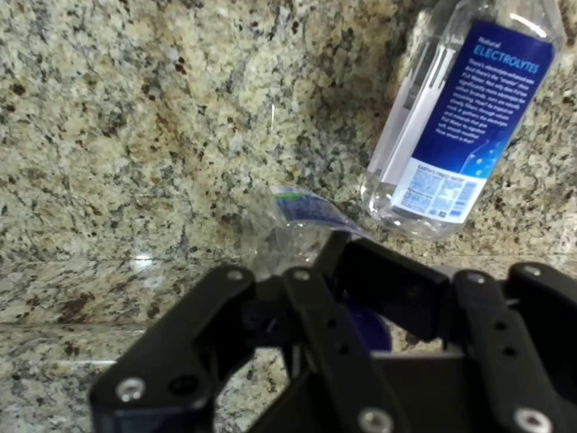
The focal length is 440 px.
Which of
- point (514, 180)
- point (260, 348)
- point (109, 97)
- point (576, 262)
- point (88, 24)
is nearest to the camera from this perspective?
point (260, 348)

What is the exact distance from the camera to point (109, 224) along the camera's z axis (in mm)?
328

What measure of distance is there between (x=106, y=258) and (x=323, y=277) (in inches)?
10.35

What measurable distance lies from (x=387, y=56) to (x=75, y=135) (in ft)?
0.701

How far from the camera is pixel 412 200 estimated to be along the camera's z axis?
0.258m

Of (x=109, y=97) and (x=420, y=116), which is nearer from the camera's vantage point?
(x=420, y=116)

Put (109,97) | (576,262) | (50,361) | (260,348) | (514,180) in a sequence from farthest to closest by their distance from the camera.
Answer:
(576,262)
(514,180)
(109,97)
(50,361)
(260,348)

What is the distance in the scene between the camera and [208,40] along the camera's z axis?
272 mm

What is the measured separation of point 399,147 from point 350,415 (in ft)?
0.671

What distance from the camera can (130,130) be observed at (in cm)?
29.6

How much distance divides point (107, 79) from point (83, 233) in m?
0.120

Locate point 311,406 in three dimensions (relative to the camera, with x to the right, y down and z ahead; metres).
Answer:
(0.004, 0.036, 0.083)

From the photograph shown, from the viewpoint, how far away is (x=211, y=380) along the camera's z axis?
0.098 metres

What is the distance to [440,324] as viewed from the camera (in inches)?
3.89

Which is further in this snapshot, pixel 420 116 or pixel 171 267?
pixel 171 267

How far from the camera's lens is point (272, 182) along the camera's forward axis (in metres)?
0.319

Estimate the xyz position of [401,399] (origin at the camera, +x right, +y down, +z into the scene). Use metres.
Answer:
(0.021, 0.035, 0.085)

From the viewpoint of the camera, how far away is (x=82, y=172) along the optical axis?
308 mm

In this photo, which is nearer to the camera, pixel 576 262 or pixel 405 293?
pixel 405 293

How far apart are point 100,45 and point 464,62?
0.213 m

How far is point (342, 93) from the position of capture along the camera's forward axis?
0.291 metres

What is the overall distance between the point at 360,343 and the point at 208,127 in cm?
23.4

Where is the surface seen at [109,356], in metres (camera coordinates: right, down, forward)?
(-0.099, 0.078, 0.240)
